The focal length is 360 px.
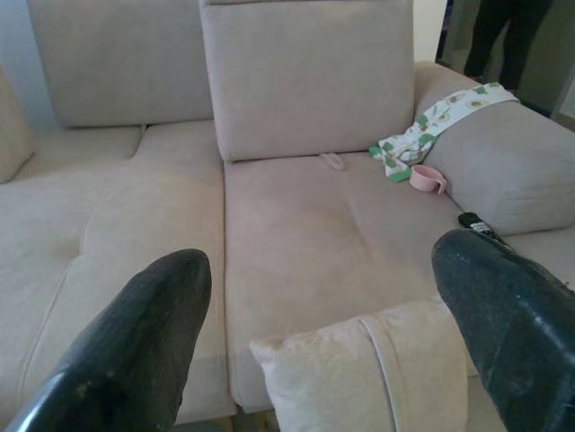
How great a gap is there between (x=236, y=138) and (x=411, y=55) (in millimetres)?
522

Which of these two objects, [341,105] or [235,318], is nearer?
[235,318]

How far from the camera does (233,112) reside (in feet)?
3.09

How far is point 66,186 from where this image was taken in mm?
889

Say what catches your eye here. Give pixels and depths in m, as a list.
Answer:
- pillow (377, 369): 0.419 m

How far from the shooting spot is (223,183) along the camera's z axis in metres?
0.95

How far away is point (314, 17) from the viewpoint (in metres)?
0.91

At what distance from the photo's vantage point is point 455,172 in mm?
864

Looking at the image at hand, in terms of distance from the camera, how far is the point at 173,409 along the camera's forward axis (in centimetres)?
7.5

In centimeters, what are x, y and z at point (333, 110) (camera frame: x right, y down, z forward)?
(12.9, -29.2, 97.1)

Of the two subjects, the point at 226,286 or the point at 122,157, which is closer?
the point at 226,286

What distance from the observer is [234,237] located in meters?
0.78

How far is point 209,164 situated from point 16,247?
488 mm

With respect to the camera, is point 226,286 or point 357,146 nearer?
point 226,286

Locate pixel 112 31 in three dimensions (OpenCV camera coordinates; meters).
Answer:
(-0.530, -0.575, 1.093)

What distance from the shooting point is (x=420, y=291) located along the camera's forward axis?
0.64m

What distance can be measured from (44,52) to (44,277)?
80.3 cm

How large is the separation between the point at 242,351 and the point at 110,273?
0.30 m
